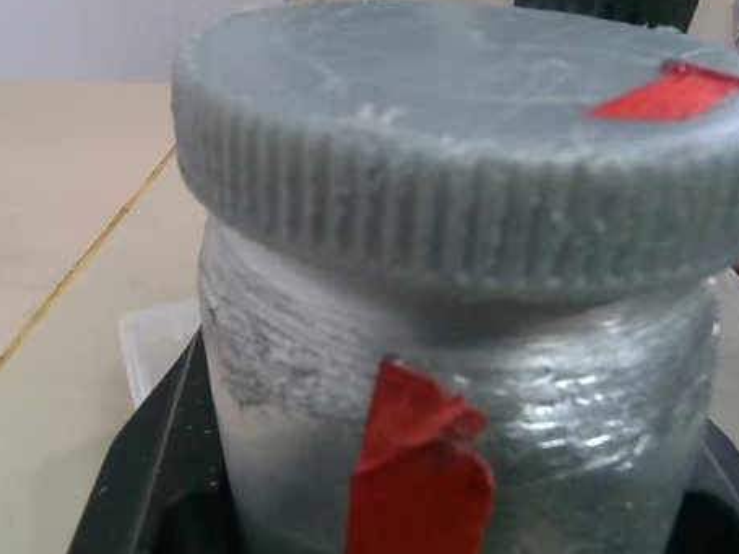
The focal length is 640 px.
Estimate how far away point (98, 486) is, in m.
0.06
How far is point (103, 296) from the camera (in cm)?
32.0
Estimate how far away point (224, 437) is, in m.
0.06
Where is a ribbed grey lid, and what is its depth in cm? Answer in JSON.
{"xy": [416, 142], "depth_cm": 4.9}
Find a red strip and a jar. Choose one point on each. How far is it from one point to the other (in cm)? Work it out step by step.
Red strip: at (423, 488), depth ~ 5.6 cm
Jar: at (416, 182), depth ~ 4.9 cm
Difference across the image ~ 2.6 cm
Depth difference = 5.6 - 4.9 = 0.7 cm
Distance = sqrt(difference across the image**2 + depth difference**2) = sqrt(2.6**2 + 0.7**2) = 2.7 cm
